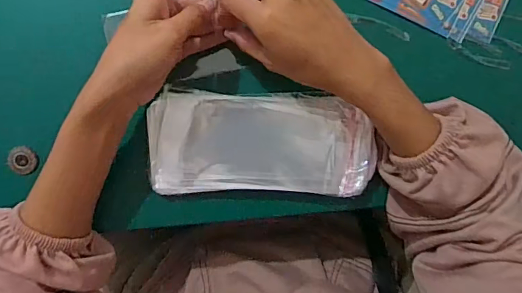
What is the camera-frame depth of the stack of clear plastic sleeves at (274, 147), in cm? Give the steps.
Edge pixels: (147, 140), (374, 141)
Real size across the view: about 19.8 cm
Apparent size = sqrt((374 - 147)^2 + (141 - 140)^2) = 227 px
Focal length: about 430 px
Depth = focal length * real size / apparent size = 430 * 19.8 / 227 = 37.5 cm
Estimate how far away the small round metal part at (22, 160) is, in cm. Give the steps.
Edge pixels: (6, 160), (38, 160)
Real size across the view: about 2.8 cm
Apparent size = 38 - 6 = 32 px
Depth = focal length * real size / apparent size = 430 * 2.8 / 32 = 37.6 cm
